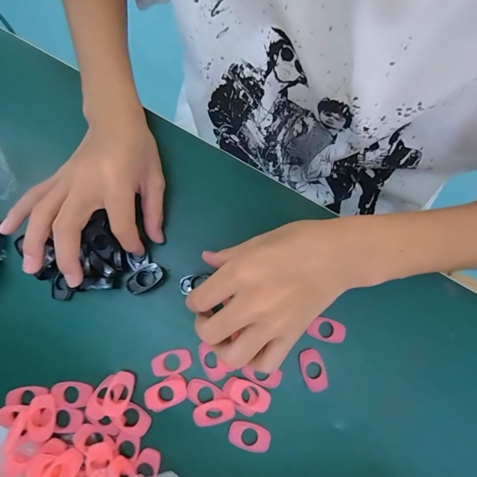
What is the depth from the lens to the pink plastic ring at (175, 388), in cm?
25.4
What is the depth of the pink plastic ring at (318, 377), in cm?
26.2
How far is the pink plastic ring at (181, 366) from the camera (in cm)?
26.2
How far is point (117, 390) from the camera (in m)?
0.25
